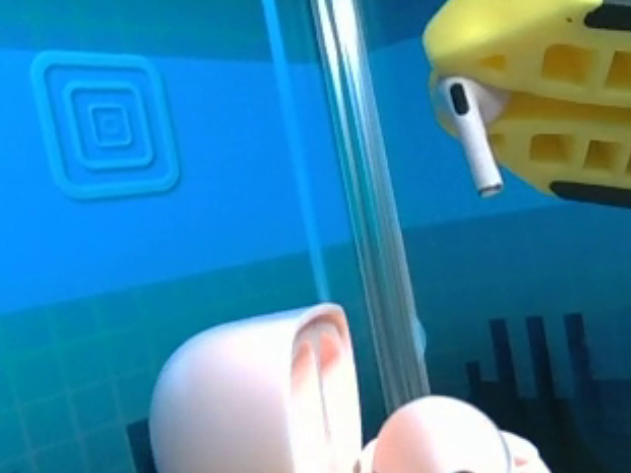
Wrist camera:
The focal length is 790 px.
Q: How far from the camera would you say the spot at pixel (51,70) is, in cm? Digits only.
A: 65.6
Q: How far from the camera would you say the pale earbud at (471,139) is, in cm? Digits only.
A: 16.4
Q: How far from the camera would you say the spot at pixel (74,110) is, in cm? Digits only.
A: 66.4
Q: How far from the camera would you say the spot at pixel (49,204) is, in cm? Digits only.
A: 63.8
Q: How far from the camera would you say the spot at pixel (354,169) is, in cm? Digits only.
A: 85.5
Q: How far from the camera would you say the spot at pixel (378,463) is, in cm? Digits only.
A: 7.0
